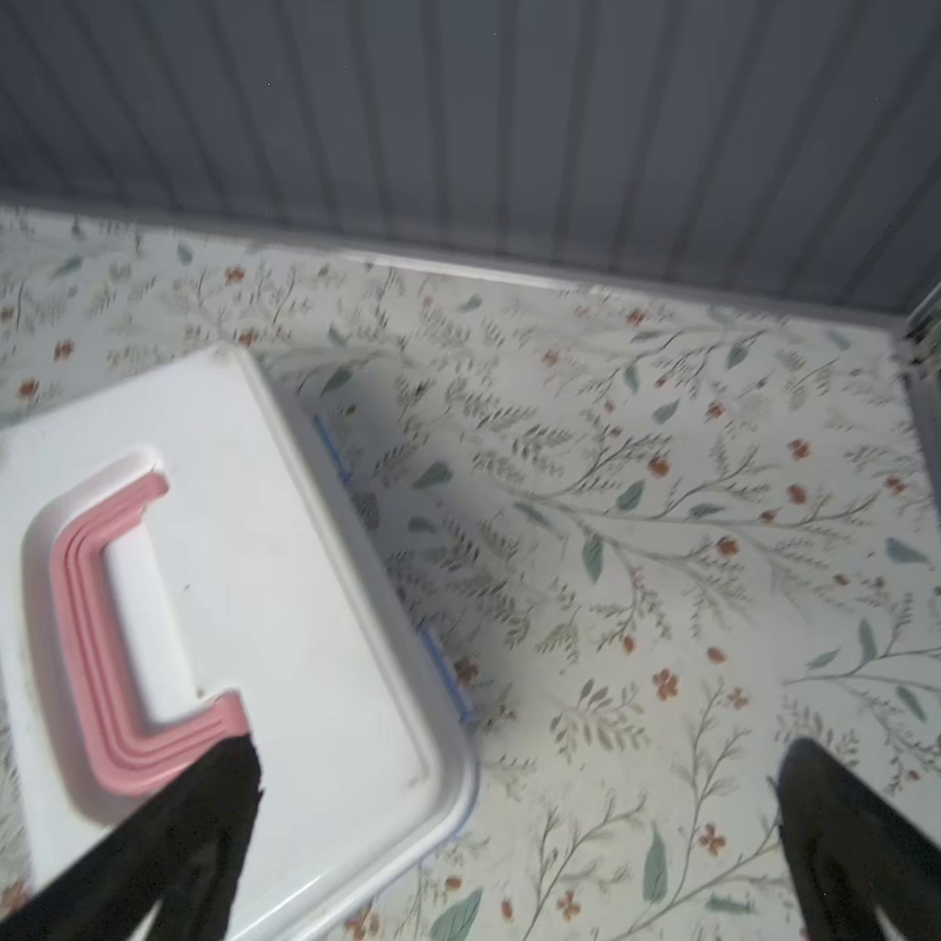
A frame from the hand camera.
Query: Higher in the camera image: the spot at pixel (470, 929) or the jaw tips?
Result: the jaw tips
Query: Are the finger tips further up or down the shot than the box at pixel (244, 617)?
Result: down
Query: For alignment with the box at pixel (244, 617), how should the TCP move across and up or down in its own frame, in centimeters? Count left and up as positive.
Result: [11.1, -6.7]
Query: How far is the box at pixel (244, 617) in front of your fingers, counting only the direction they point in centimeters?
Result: 11.2
